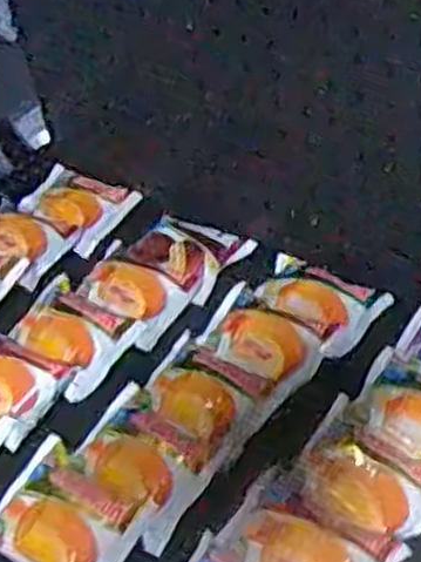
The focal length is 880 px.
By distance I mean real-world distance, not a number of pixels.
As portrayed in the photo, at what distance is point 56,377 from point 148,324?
8.5 cm

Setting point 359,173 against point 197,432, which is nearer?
point 197,432

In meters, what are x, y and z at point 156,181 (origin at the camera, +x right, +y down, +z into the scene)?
(-0.048, -0.090, 0.800)

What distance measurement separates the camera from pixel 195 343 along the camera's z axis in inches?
25.60

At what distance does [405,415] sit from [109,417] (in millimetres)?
196

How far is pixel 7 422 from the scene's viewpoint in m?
0.617

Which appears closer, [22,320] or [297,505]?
[297,505]

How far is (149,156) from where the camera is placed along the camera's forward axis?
2.629 ft

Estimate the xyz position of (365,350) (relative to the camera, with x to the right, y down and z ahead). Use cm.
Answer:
(11.1, 4.9, 62.6)

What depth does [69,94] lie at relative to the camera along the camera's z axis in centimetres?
81.5

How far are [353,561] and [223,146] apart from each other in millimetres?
385

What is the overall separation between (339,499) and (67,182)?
17.22 inches

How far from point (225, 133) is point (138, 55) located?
0.103 metres

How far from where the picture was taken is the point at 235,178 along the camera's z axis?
0.756 metres

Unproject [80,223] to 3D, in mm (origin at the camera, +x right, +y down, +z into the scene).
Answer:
(-116, -52, 804)

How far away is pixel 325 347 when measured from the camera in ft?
2.063

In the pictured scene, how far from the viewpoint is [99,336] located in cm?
66.2

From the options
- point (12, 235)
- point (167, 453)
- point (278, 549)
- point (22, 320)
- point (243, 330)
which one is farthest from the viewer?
point (12, 235)

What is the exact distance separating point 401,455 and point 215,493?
120 millimetres

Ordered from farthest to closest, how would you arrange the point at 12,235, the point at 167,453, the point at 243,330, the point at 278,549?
the point at 12,235 > the point at 243,330 > the point at 167,453 > the point at 278,549

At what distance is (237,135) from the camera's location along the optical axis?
74.7 centimetres

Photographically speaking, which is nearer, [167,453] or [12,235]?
[167,453]

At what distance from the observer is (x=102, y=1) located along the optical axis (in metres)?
0.743
